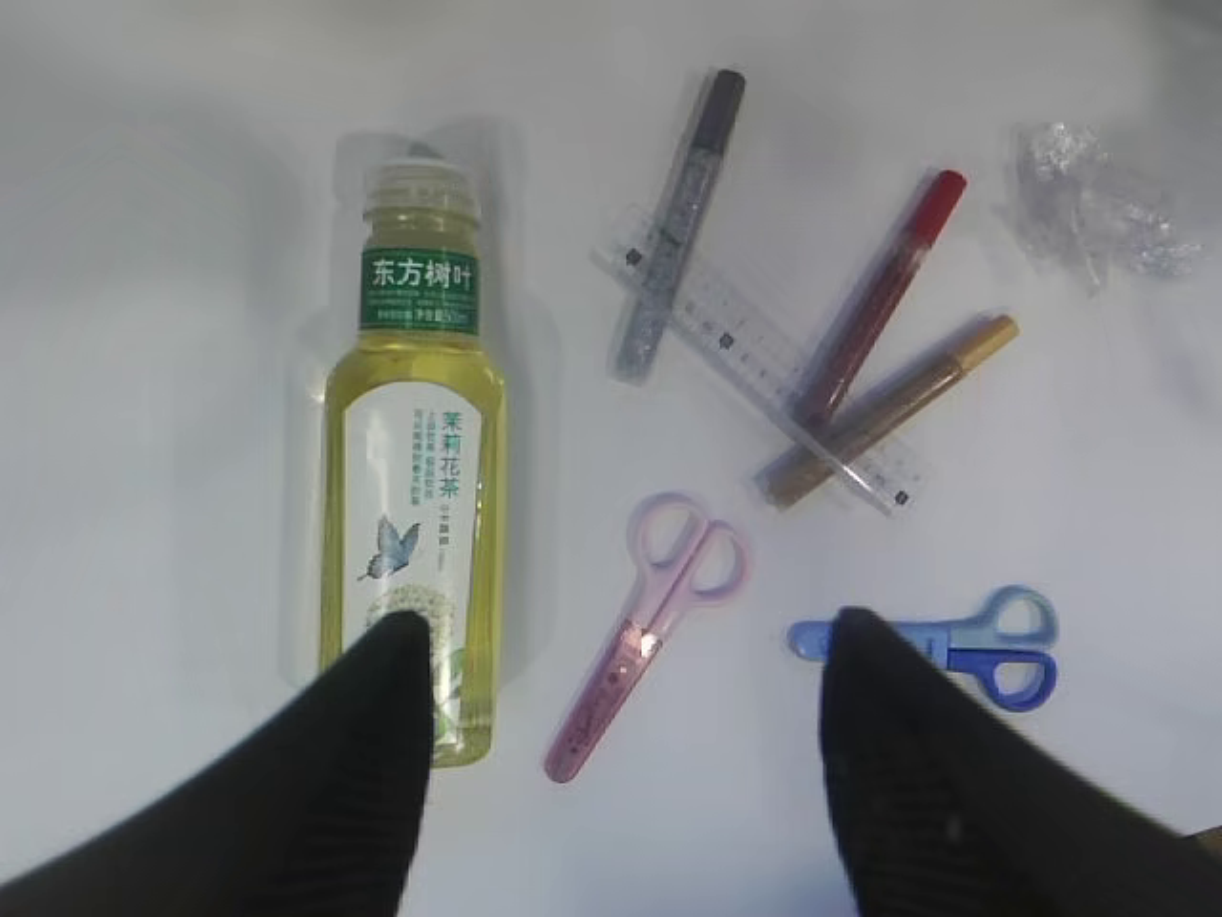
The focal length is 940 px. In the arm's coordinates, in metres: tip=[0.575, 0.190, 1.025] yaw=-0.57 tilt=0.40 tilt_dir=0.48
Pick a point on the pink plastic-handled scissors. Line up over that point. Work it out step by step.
Pink plastic-handled scissors: at (669, 591)
Spot straight below the gripper: (497, 515)
Offset right in the picture ≈ 0.074 m
Offset up in the picture ≈ -0.038 m
Picture right, in the arm's axes = (cos(yaw), sin(yaw)) = (cos(-0.57), sin(-0.57)) = (0.842, -0.540)
Picture up, in the arm's axes = (-sin(yaw), cos(yaw)) = (0.540, 0.842)
Move = offset right × picture right + offset up × picture up = 0.074 × (0.842, -0.540) + (-0.038) × (0.540, 0.842) = (0.042, -0.072) m
Goal = tip + move = (0.575, 0.190) + (0.042, -0.072) = (0.617, 0.118) m
Distance to move = √(0.042² + (-0.072)²) = 0.083 m
Already lined up (within 0.02 m)? 0.083 ≥ 0.02, so no
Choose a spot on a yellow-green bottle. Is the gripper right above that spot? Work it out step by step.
Yellow-green bottle: at (413, 524)
Spot straight below the gripper: (497, 515)
Offset right in the picture ≈ -0.029 m
Offset up in the picture ≈ -0.002 m
Picture right, in the arm's axes = (cos(yaw), sin(yaw)) = (cos(-0.57), sin(-0.57)) = (0.842, -0.540)
Picture up, in the arm's axes = (-sin(yaw), cos(yaw)) = (0.540, 0.842)
Move = offset right × picture right + offset up × picture up = -0.029 × (0.842, -0.540) + (-0.002) × (0.540, 0.842) = (-0.025, 0.014) m
Goal = tip + move = (0.575, 0.190) + (-0.025, 0.014) = (0.550, 0.204) m
Distance to move = √((-0.025)² + 0.014²) = 0.029 m
Lined up (within 0.02 m)? 0.029 ≥ 0.02, so no
